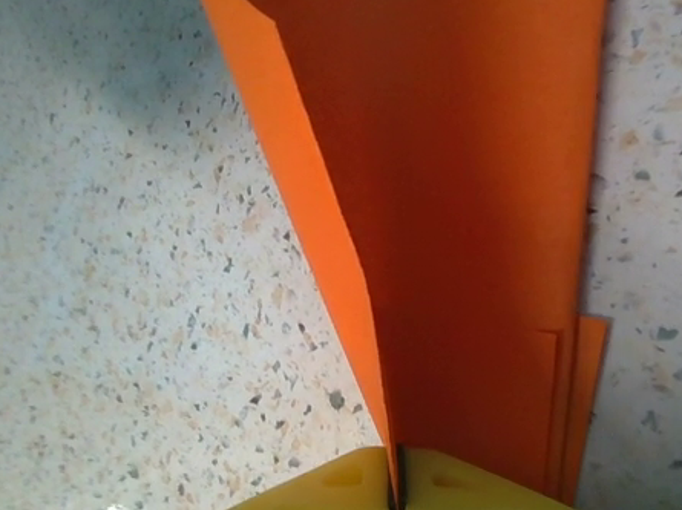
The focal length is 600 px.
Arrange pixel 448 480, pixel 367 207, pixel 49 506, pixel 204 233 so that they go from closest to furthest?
pixel 448 480 < pixel 367 207 < pixel 204 233 < pixel 49 506

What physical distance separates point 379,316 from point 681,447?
0.158ft

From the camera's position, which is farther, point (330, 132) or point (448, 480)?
point (330, 132)

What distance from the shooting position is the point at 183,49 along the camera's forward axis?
0.176 metres

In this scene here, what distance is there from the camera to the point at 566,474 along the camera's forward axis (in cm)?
8.2

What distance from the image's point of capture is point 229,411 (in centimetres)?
13.4

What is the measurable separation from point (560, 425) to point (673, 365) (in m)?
0.017

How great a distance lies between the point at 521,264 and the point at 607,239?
1.3 cm

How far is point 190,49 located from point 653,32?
127 millimetres

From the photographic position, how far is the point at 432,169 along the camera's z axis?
0.099 m

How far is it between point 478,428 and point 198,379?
7.6cm

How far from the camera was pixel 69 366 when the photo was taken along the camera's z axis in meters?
0.188

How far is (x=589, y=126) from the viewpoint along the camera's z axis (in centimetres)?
8.6

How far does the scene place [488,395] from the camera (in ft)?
0.292

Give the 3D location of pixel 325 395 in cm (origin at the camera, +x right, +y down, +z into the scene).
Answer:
(-0.3, 2.7, 11.6)

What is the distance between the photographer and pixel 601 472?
79 mm

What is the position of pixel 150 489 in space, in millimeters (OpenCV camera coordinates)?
(-46, 57, 149)

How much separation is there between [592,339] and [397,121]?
48 mm

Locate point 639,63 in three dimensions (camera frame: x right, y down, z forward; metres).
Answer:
(0.044, -0.028, 0.085)

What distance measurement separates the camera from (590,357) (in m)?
0.082

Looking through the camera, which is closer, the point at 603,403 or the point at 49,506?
the point at 603,403

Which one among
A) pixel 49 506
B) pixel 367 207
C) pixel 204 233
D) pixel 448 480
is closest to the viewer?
pixel 448 480

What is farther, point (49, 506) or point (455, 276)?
point (49, 506)
